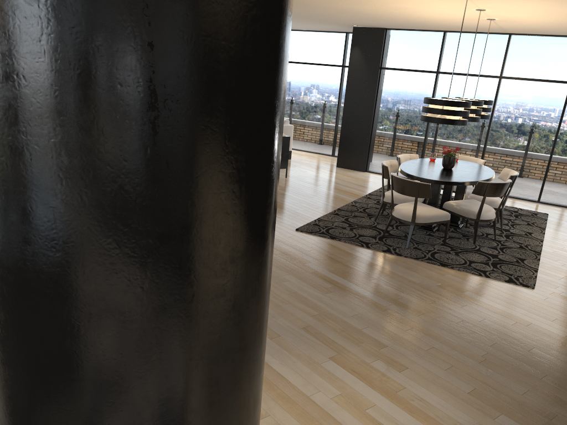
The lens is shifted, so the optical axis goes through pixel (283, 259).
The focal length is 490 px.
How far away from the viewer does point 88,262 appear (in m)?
1.04

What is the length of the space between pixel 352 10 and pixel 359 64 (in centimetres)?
247

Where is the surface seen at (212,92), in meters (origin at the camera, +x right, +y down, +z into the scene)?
(-0.14, -0.33, 0.97)

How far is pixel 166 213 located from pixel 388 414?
229cm

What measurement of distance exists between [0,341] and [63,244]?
1.09 feet

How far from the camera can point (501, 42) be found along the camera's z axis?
841cm

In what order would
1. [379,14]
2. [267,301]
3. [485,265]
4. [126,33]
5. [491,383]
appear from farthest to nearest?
1. [379,14]
2. [485,265]
3. [491,383]
4. [267,301]
5. [126,33]

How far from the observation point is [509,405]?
3.06 m

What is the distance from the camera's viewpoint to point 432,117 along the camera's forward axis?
5.58m

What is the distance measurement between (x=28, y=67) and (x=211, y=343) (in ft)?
2.28

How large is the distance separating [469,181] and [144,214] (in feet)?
18.3

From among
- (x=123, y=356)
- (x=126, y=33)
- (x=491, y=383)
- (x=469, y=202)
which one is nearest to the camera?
(x=126, y=33)

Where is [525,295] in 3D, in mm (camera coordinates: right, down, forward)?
(2339, 353, 4730)

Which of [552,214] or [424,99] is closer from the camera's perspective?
[424,99]

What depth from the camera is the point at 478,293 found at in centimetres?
470

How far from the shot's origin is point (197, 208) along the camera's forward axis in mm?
1047

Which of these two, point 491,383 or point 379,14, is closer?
point 491,383

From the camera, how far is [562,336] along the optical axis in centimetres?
399

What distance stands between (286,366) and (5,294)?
2.35 m

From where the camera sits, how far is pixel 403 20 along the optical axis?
7.79 m

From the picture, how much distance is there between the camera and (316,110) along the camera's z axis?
38.4ft

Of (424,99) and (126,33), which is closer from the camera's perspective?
(126,33)

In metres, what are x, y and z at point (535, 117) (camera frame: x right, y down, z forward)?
(4.36, -2.46, 8.46)
